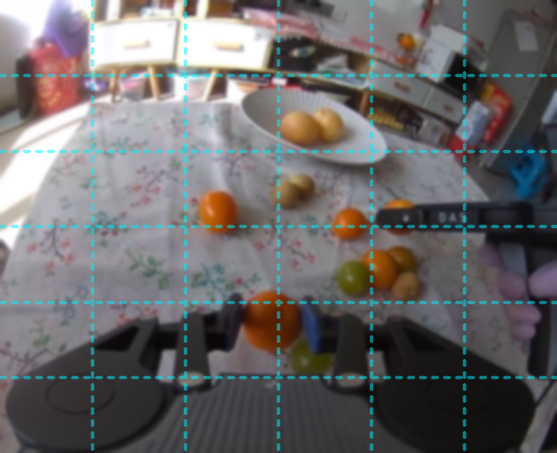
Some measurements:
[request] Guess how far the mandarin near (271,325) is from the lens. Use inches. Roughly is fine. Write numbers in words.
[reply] Five inches
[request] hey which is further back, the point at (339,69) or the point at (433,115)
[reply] The point at (433,115)
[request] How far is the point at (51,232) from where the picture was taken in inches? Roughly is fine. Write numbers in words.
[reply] Seven inches
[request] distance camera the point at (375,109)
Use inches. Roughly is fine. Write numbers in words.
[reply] Fifty-eight inches
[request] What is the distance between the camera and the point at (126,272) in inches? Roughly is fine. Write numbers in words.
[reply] Seven inches
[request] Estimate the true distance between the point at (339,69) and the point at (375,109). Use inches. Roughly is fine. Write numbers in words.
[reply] Seventeen inches
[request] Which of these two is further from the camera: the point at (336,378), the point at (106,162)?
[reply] The point at (106,162)
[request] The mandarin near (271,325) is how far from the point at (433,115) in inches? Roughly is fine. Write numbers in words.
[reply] Seventy-four inches
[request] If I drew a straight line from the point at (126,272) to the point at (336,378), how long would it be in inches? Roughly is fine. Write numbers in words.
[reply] Six inches
